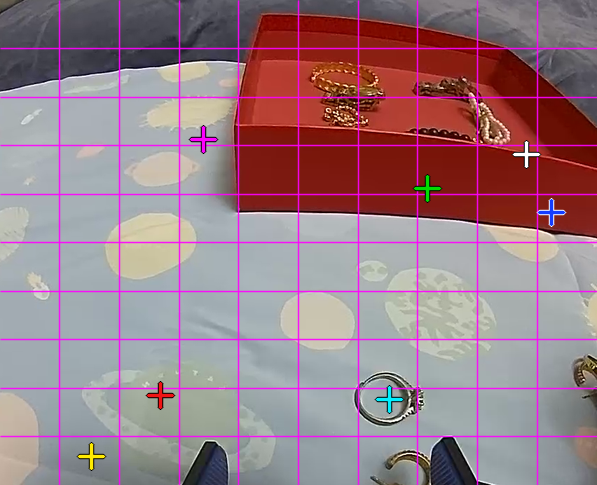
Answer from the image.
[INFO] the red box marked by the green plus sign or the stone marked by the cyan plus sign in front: The stone.
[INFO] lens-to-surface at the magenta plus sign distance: 11 in.
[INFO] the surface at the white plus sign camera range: 8 in.
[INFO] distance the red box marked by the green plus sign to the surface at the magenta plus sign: 6 in.
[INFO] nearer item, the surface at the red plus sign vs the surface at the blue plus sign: The surface at the red plus sign.
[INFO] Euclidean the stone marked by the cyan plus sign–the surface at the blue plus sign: 6 in.
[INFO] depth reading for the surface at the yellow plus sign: 5 in.
